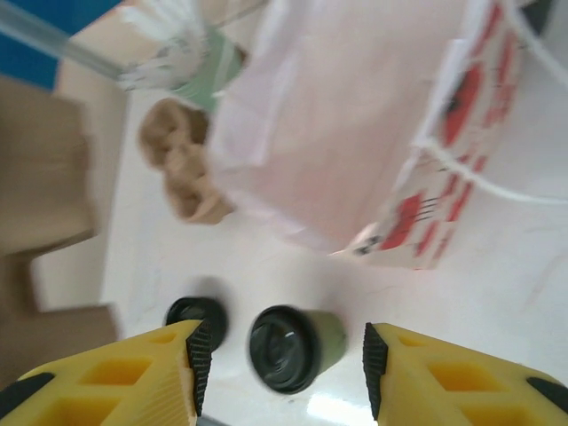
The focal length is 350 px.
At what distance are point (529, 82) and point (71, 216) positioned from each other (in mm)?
436

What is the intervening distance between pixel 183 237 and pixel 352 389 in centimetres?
39.1

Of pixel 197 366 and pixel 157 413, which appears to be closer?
pixel 157 413

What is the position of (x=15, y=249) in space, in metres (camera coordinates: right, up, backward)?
(-0.107, -0.015, -0.138)

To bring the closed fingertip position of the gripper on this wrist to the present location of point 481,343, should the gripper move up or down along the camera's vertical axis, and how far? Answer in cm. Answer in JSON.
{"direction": "down", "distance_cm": 10.0}

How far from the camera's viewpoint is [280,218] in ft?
0.710

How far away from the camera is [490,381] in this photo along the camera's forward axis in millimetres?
64

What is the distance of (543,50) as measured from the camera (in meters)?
0.357

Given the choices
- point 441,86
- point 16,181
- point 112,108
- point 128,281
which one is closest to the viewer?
point 16,181

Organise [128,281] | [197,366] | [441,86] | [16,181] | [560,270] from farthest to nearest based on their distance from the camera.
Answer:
[128,281] > [560,270] > [441,86] > [16,181] > [197,366]

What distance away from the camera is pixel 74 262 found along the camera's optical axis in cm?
80.9

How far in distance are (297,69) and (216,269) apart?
1.275ft

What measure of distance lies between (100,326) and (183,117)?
1.460 ft

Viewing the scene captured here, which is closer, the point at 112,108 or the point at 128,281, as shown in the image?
the point at 128,281

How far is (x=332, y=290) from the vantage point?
458 mm

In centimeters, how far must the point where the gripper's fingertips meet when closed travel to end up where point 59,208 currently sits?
11.5

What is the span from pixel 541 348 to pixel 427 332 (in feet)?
0.336

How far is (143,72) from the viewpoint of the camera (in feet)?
1.391

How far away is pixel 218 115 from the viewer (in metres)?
0.249

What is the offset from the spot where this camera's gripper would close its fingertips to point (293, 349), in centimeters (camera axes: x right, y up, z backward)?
(1.0, -10.0, -24.8)

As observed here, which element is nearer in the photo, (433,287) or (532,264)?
(532,264)

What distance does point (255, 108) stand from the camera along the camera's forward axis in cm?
26.6

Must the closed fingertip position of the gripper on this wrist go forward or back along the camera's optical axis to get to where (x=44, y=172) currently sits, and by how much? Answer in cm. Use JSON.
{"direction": "forward", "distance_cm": 4.9}

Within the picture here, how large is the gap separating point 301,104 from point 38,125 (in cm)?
20.6

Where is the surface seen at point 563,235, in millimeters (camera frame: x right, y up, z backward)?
(268, -22, -329)

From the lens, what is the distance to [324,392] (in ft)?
1.447

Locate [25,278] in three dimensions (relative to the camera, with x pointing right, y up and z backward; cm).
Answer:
(-10.6, -2.7, -14.2)
